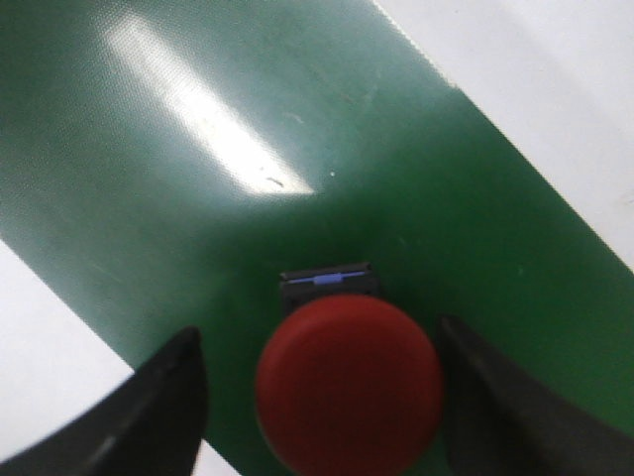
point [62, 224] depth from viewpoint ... 16.7cm.
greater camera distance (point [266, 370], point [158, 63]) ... Point [158, 63].
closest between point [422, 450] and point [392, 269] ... Point [422, 450].
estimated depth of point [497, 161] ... 17.1cm.
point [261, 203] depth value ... 16.9cm.
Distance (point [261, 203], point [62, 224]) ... 6.7cm.
